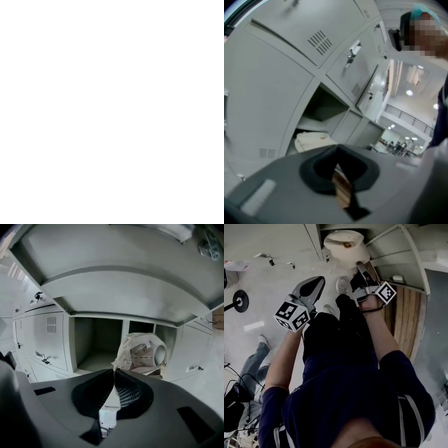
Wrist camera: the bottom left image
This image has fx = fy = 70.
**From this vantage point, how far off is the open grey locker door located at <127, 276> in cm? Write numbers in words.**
Eight centimetres

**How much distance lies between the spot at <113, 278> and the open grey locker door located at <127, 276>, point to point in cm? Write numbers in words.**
Two centimetres

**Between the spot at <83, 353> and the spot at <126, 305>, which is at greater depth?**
The spot at <83, 353>

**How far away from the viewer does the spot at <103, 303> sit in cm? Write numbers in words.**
Sixteen centimetres

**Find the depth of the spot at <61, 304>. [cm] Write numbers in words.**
Fifteen centimetres

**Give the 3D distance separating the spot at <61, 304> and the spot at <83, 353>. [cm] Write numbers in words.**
Thirty centimetres

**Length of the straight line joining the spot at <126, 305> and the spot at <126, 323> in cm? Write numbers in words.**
Eleven centimetres

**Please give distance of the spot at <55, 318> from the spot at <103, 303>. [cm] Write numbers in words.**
Twenty-one centimetres

